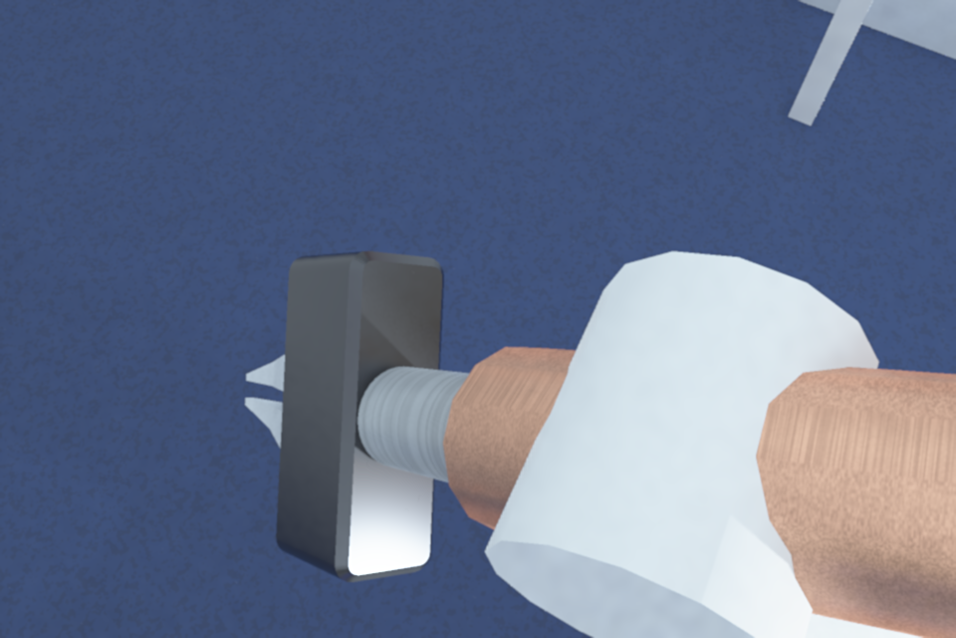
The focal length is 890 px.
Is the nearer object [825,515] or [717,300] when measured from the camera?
[825,515]

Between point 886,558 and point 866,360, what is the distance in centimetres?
6.3

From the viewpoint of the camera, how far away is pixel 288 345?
0.383 metres

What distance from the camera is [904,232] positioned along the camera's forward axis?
181.9 centimetres

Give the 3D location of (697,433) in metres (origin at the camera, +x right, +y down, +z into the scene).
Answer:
(0.051, 0.027, 0.208)

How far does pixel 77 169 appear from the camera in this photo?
188.3 centimetres

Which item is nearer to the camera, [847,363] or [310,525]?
[847,363]

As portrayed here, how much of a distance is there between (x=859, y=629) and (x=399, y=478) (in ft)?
1.914

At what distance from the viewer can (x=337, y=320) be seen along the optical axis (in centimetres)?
35.2

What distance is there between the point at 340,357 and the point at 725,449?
0.595 feet

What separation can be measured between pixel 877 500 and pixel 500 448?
0.343 feet

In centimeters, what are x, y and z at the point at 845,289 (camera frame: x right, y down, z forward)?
(72.5, -5.8, 175.3)

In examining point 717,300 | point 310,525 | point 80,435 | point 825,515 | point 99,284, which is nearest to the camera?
point 825,515

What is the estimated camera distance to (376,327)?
1.150ft

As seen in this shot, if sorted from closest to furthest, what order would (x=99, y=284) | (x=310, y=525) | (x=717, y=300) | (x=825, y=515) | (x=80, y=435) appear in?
1. (x=825, y=515)
2. (x=717, y=300)
3. (x=310, y=525)
4. (x=80, y=435)
5. (x=99, y=284)

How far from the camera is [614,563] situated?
0.638ft

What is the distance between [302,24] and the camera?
2.095 metres

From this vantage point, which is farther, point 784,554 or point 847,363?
point 847,363

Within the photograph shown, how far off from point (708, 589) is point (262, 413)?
29.5 cm

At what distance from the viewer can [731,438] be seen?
0.683ft

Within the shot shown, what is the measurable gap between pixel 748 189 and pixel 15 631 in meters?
1.585

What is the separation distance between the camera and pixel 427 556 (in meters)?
0.368

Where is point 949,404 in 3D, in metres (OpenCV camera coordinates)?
(0.104, 0.019, 0.197)
